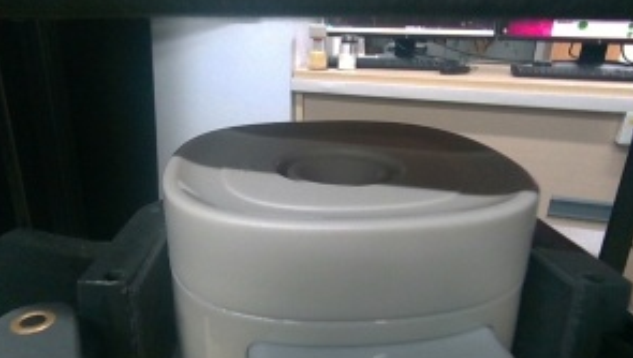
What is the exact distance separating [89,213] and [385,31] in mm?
1283

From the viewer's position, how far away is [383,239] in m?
0.064

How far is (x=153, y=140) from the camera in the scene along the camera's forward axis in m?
1.538

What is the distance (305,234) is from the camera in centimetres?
6.3

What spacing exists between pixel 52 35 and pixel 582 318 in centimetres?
162.4

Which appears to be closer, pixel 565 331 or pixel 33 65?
pixel 565 331

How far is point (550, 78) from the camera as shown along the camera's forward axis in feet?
4.763

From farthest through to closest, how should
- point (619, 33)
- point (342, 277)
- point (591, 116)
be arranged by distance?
point (619, 33), point (591, 116), point (342, 277)

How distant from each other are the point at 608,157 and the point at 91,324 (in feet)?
5.014

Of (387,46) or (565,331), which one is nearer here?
(565,331)

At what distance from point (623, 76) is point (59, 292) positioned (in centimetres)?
159.1

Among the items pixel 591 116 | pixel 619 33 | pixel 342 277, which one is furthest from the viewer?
pixel 619 33

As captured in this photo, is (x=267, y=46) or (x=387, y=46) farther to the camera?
(x=387, y=46)

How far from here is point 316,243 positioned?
6.3 centimetres

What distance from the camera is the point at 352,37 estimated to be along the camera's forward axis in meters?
1.633

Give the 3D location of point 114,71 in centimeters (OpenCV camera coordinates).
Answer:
(-65.4, -34.7, 148.0)

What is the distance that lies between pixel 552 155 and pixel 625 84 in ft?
0.931

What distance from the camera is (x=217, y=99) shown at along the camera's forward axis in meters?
1.605

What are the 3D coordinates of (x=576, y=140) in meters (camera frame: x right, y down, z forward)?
(0.724, -0.107, 1.354)

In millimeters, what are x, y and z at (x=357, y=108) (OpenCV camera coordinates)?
(126, -224, 1505)

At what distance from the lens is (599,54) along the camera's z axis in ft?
5.348

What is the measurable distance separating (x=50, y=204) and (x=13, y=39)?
52.0cm

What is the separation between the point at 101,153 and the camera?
62.36 inches
